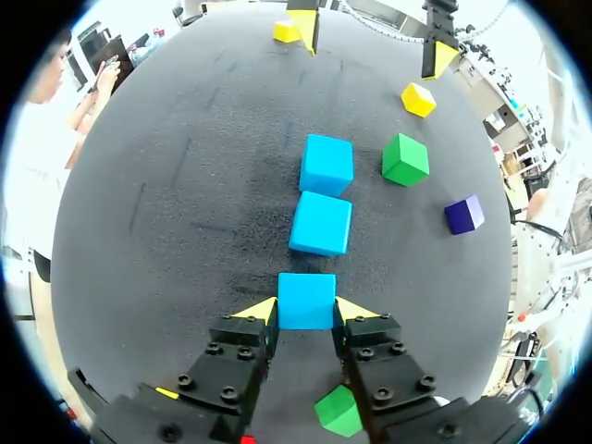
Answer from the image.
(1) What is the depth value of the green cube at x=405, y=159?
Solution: From the lens, the green cube at x=405, y=159 is about 0.128 m away.
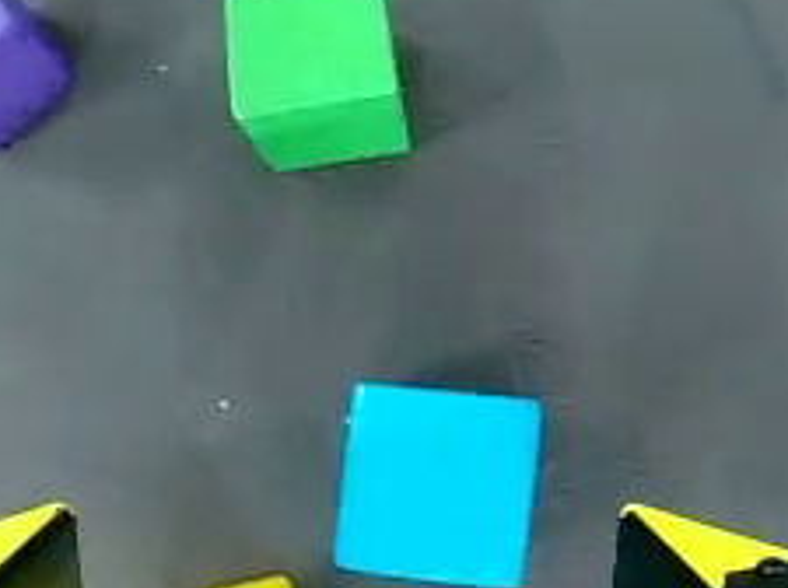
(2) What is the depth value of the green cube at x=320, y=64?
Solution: From the lens, the green cube at x=320, y=64 is about 0.129 m away.
